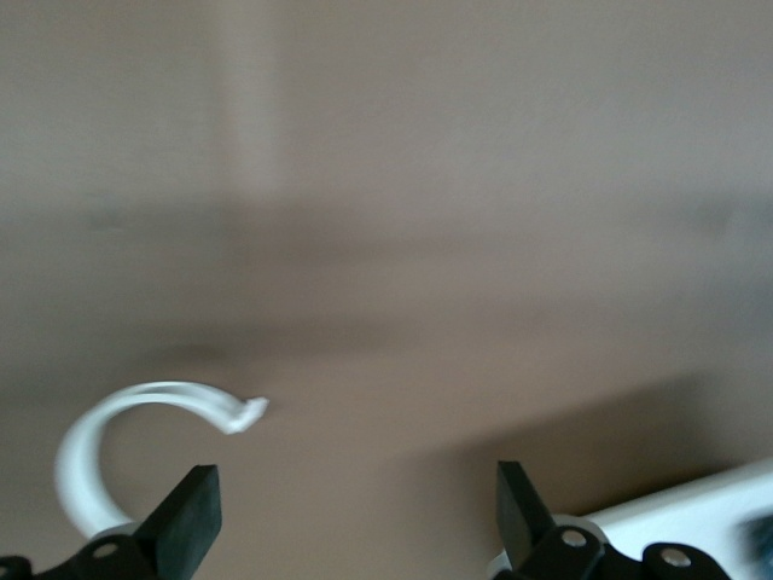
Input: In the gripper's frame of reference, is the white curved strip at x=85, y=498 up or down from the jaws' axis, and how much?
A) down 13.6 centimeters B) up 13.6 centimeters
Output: A
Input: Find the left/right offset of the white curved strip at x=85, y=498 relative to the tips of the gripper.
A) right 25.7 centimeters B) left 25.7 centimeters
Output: B
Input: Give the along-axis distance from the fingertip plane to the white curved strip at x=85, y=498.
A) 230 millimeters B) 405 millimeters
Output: A
